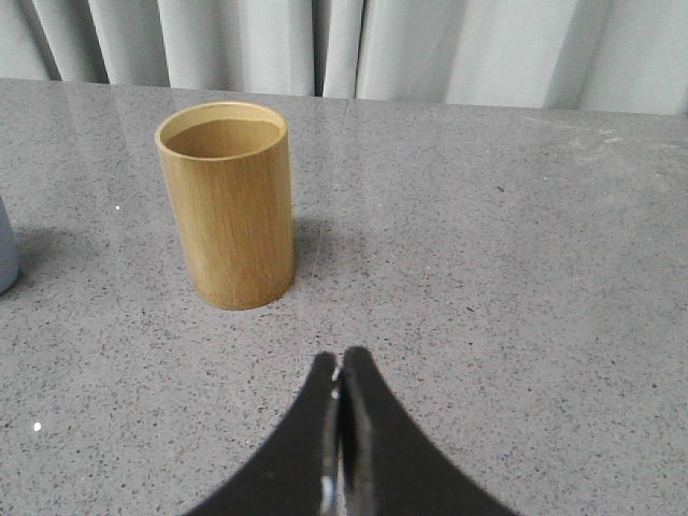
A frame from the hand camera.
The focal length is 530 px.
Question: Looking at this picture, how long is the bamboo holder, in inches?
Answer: 5.8

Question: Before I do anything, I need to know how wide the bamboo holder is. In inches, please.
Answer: 3.0

